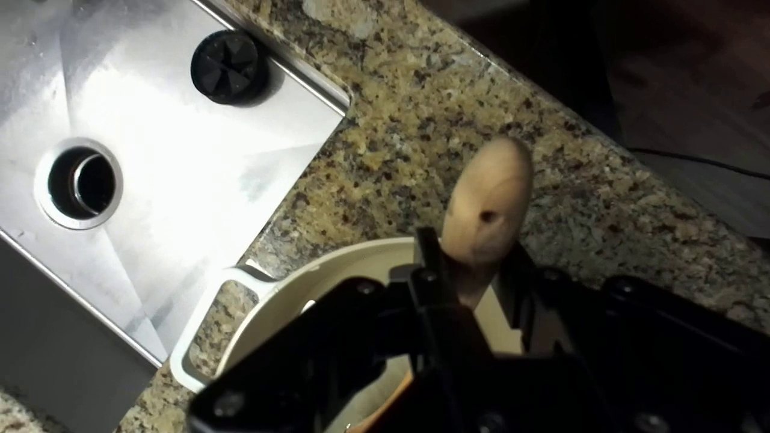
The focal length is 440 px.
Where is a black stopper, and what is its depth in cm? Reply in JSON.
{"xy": [227, 68], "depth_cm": 49.4}
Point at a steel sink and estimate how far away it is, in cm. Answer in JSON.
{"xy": [180, 168], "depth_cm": 53.5}
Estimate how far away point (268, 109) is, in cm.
52.0
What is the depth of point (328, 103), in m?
0.509
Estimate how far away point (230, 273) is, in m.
0.257
